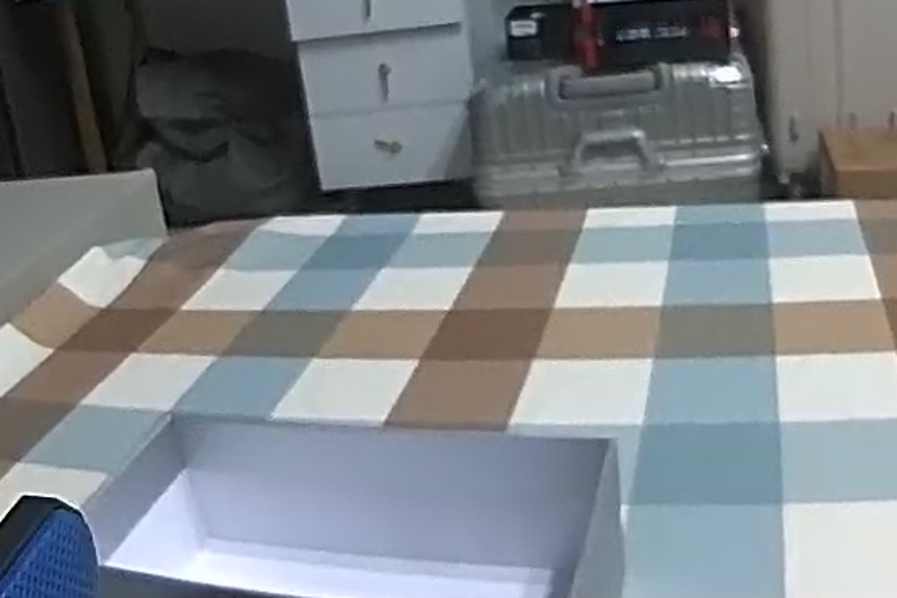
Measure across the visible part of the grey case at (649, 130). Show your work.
True size ≈ 46.5 cm
Opposite edges: (473, 135), (759, 127)
Size in pixels = √((759 - 473)² + (135 - 127)²) = 286 px
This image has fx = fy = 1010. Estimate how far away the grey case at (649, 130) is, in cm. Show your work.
Distance from the camera = focal length × true size / size in pixels = 1010 × 46.5 / 286 = 164.2 cm
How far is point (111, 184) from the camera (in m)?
0.789
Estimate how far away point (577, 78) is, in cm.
159.2
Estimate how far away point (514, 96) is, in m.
1.613
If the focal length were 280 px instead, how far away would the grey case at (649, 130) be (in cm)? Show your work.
Distance from the camera = focal length × true size / size in pixels = 280 × 46.5 / 286 = 45.5 cm
